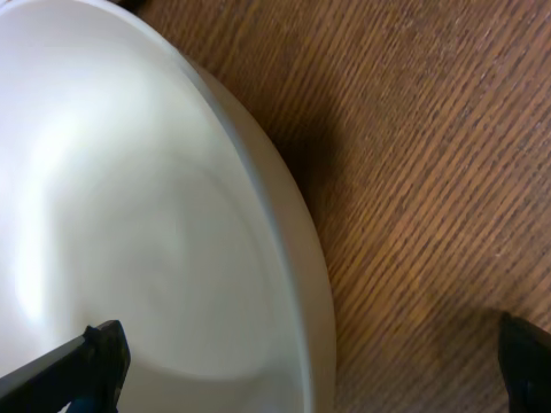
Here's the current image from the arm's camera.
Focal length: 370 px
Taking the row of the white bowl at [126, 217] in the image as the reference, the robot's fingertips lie below it.
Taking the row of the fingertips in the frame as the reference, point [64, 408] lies below it.
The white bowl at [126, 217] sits 11.4 centimeters from the gripper's fingertips.
